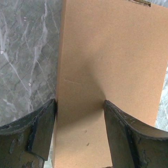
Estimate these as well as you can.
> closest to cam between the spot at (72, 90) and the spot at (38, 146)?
The spot at (38, 146)
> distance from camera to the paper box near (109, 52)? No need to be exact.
5 inches
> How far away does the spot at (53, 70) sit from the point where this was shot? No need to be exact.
6 inches
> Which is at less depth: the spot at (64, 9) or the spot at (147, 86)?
The spot at (64, 9)
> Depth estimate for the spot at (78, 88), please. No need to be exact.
5 inches
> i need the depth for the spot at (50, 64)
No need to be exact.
6 inches
